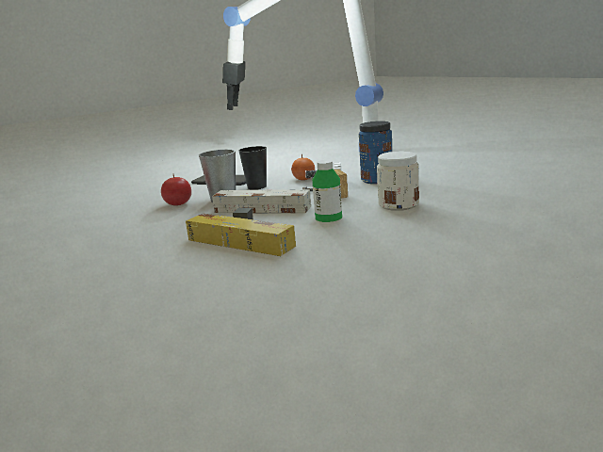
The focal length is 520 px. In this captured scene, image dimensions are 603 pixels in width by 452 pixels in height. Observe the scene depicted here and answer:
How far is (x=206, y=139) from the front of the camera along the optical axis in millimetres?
2050

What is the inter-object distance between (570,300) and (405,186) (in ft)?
1.366

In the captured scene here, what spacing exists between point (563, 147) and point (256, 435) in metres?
1.267

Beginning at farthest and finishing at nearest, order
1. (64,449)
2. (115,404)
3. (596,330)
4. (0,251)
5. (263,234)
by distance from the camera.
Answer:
(0,251)
(263,234)
(596,330)
(115,404)
(64,449)

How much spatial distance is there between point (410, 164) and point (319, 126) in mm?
1186

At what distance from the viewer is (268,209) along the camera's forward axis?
106.1 centimetres

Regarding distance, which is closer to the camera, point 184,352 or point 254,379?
point 254,379

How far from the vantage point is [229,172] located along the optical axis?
3.756ft

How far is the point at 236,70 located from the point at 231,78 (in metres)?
0.034

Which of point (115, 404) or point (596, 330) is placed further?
point (596, 330)

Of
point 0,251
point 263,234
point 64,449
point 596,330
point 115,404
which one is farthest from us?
point 0,251

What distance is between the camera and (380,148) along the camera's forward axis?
1.173 m

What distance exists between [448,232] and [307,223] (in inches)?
10.23

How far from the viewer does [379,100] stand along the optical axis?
150.4 centimetres

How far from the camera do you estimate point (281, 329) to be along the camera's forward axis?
622 mm

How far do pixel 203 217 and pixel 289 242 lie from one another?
0.191 m

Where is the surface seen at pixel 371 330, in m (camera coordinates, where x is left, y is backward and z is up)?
(-0.082, -0.602, -0.122)

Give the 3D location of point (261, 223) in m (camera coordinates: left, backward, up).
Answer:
(0.069, -0.882, 0.004)

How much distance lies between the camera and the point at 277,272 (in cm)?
77.9

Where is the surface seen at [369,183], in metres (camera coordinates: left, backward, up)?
(-0.160, -1.210, 0.101)

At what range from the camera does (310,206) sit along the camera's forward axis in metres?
1.074

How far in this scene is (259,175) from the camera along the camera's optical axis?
4.065 feet

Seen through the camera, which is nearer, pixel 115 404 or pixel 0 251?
pixel 115 404
